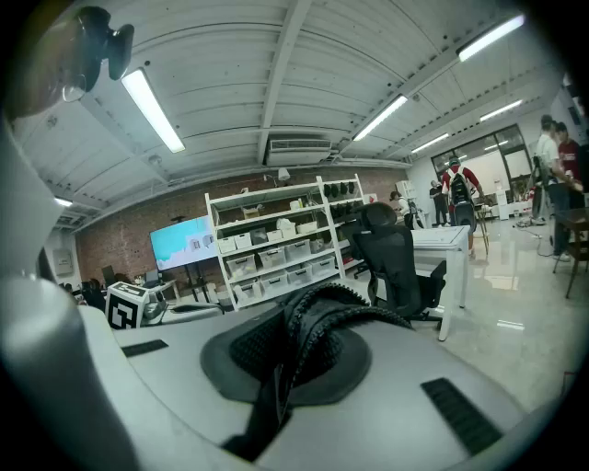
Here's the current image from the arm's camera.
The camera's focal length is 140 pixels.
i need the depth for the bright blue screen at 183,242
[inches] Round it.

84

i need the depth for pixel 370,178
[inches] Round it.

156

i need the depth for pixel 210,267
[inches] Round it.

94

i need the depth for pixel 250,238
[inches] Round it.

85

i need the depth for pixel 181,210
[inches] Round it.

94

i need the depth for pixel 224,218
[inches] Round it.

104

